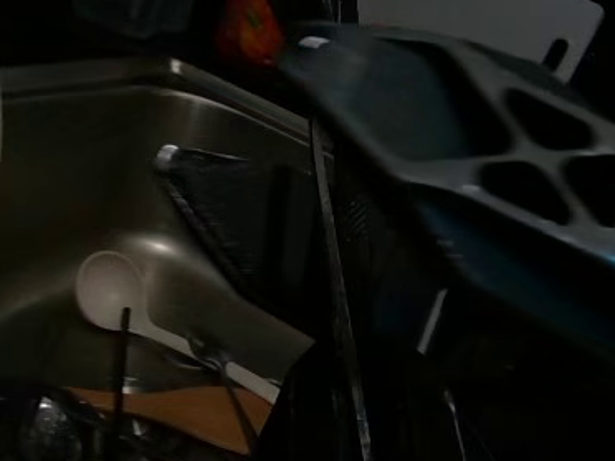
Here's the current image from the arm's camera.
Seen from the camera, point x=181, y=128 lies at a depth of 67 cm.
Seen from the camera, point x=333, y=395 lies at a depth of 8 cm.
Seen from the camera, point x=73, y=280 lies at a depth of 63 cm.
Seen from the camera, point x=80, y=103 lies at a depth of 56 cm.
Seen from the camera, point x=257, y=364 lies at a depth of 64 cm.
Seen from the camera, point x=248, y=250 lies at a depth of 11 cm.
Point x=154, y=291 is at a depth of 67 cm.
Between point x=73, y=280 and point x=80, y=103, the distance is 17 cm.
